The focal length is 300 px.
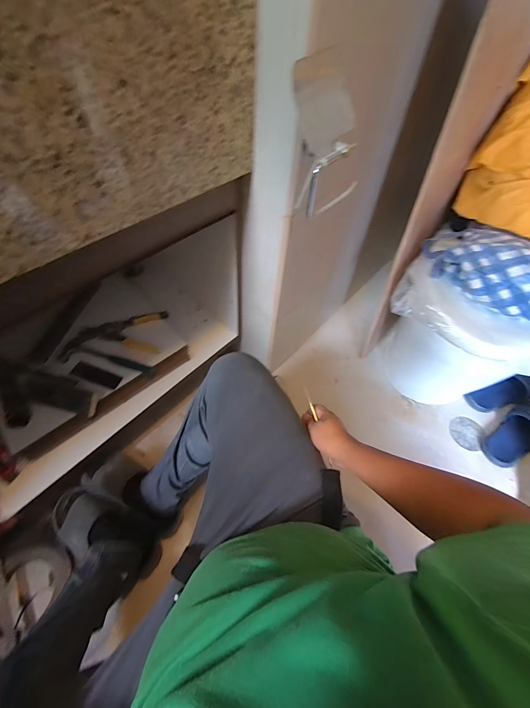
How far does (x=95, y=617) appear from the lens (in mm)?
548

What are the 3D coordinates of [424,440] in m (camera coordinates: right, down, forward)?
(0.502, 0.274, 0.949)

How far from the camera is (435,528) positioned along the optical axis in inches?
14.96

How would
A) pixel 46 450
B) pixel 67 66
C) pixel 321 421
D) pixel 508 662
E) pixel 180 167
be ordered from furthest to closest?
pixel 46 450 > pixel 321 421 > pixel 180 167 > pixel 67 66 > pixel 508 662

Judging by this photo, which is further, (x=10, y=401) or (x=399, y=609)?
(x=10, y=401)

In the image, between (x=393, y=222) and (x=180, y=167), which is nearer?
(x=180, y=167)

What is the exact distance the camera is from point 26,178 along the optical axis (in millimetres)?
309

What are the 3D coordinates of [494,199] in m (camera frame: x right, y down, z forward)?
(0.527, -0.354, 0.686)

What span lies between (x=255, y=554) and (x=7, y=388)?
0.78 m

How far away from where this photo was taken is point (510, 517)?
1.075ft

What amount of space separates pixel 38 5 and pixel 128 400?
700 millimetres

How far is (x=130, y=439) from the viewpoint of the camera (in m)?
0.86

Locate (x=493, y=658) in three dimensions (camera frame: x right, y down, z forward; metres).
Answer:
(0.102, 0.136, 0.135)

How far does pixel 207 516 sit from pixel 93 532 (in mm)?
399

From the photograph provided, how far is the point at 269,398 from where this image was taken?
1.766ft

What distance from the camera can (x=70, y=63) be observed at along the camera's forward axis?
0.28 m

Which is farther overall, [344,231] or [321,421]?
[344,231]

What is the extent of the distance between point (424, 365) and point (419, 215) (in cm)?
49.9

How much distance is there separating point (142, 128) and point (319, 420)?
1.672 feet

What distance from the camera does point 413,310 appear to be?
0.71 m

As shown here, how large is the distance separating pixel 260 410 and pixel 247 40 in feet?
1.75

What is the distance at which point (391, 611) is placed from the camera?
17.2 centimetres

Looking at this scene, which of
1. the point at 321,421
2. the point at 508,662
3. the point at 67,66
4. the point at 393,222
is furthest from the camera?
the point at 393,222
